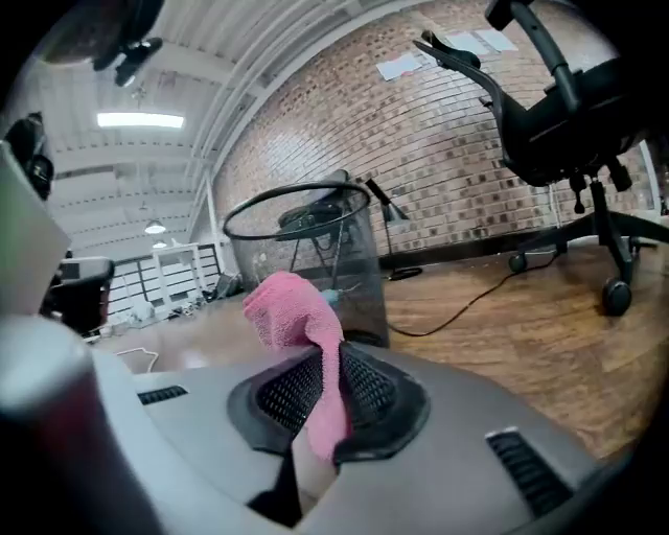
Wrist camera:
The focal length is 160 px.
farther from viewpoint pixel (233, 190) vs pixel (207, 270) - pixel (207, 270)
distance from camera to pixel (460, 202) - 71.9 cm
pixel (378, 246) depth estimate - 106.1 cm
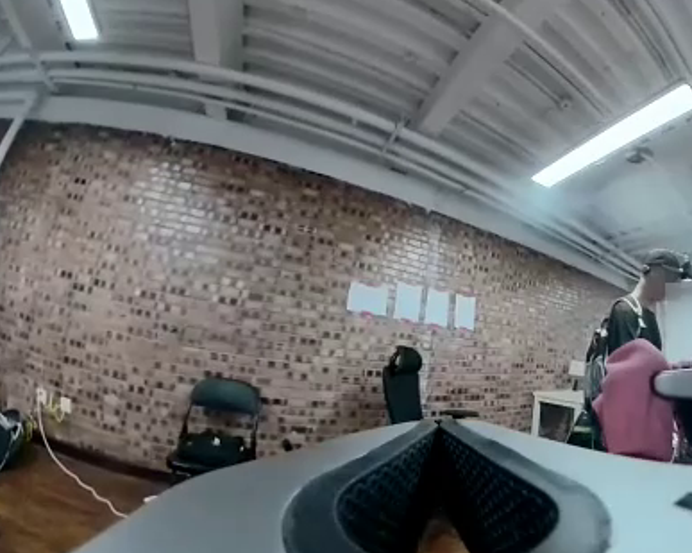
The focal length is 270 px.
distance from camera to pixel (471, 86) - 135.9 cm
pixel (372, 251) depth estimate - 212.8 cm
